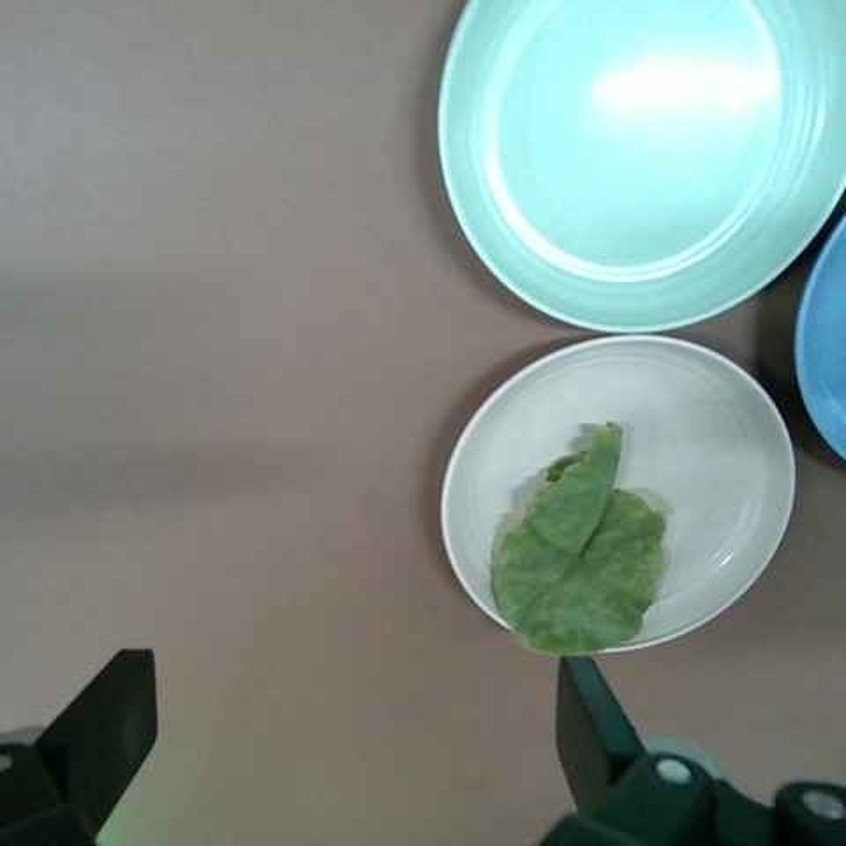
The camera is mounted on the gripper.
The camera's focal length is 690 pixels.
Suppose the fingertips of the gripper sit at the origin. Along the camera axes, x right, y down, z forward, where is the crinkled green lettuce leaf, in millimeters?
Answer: 119, 19, 248
